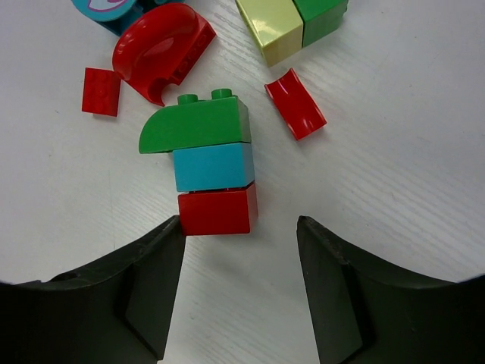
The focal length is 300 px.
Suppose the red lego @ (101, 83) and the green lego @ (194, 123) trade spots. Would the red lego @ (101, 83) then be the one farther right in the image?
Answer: yes
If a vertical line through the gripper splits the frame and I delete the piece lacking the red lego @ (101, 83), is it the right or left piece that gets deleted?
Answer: right
